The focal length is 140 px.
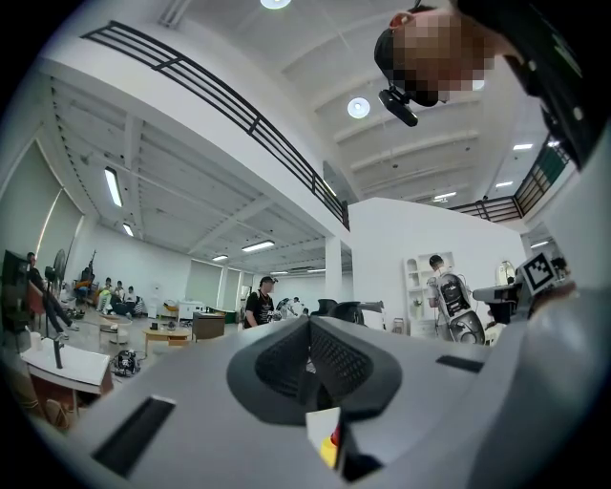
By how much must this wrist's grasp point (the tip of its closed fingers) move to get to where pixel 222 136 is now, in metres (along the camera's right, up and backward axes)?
(-0.798, 1.103, -0.965)

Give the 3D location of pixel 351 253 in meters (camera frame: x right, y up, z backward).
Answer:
(1.162, -0.213, -3.481)

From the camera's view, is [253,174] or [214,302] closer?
[253,174]

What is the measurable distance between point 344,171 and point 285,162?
3.021m

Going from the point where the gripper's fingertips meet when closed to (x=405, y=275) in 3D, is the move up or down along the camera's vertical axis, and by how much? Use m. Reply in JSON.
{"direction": "down", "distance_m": 0.517}

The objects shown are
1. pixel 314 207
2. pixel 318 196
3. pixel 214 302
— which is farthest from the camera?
pixel 214 302

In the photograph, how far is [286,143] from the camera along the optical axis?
2.194 metres

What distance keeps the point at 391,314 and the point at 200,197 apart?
13.370 ft

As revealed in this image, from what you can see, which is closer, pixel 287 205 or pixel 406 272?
pixel 287 205

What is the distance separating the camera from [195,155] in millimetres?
1312

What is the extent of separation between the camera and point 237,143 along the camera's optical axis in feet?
3.968

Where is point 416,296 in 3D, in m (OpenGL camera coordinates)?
(2.013, -0.932, -2.136)

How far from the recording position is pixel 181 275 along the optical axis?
462.8cm

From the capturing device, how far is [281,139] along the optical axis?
221.0 centimetres

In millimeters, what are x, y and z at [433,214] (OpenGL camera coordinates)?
(2751, 656, -2438)

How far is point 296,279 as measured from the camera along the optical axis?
6.449 metres

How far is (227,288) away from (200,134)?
6294 millimetres

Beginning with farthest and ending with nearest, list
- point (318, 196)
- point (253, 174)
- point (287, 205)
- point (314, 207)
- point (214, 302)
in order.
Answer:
1. point (214, 302)
2. point (318, 196)
3. point (314, 207)
4. point (287, 205)
5. point (253, 174)

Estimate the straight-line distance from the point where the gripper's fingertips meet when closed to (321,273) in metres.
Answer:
6.056

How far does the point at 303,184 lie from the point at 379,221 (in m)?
2.111

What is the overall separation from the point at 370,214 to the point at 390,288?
1.842 meters

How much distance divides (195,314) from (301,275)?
4.369 metres

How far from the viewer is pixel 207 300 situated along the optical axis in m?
5.192

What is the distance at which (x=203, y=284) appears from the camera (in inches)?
205.72

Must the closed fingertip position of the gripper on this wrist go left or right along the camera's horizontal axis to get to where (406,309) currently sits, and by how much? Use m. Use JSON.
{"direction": "right", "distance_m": 1.890}

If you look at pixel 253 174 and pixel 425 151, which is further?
pixel 425 151

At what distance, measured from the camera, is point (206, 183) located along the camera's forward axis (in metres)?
1.779
